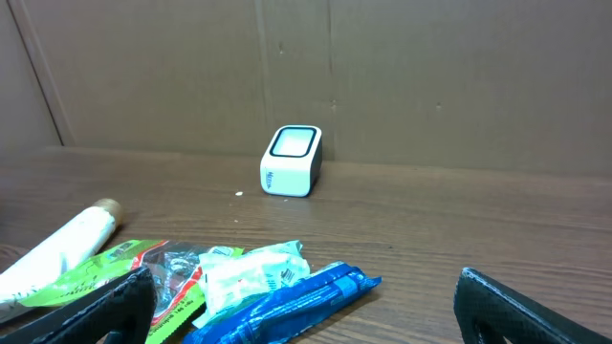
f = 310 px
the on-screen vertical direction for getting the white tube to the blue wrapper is down
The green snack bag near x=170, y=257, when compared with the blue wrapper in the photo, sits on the left.
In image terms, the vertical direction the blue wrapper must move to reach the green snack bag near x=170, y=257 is up.
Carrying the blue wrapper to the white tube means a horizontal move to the left in the frame.
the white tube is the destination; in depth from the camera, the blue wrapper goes farther
